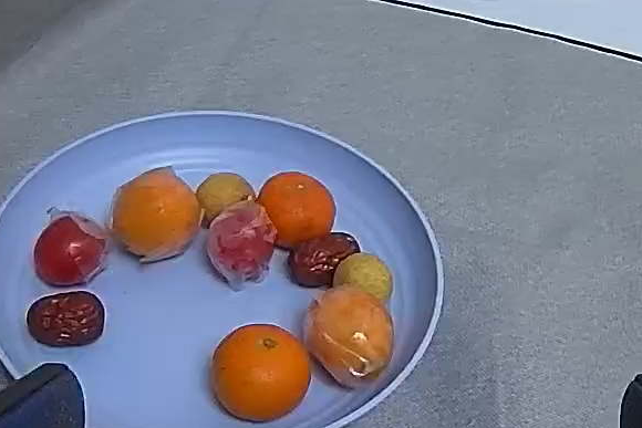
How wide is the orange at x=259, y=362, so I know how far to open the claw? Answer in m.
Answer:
I'd put it at 0.037 m.
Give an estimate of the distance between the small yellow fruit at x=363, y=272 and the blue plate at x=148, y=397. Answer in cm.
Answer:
Around 10.3 cm.
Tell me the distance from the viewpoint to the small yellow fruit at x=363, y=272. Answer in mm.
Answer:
About 347 mm.
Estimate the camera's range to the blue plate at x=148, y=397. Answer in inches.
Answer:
Somewhere near 12.2 in.
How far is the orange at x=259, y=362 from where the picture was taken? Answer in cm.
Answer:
30.2 cm or so.
